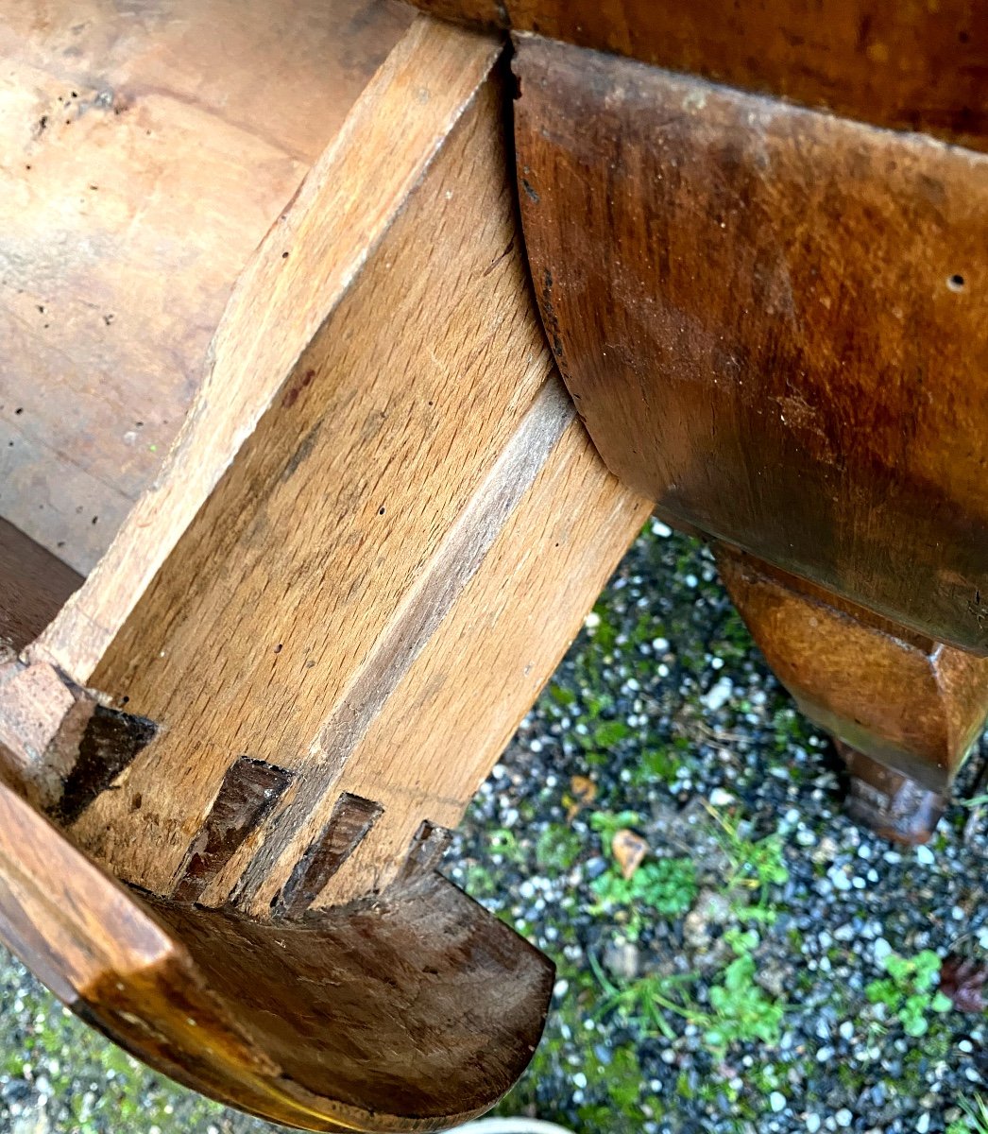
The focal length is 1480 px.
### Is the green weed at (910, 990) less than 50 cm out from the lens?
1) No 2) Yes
1

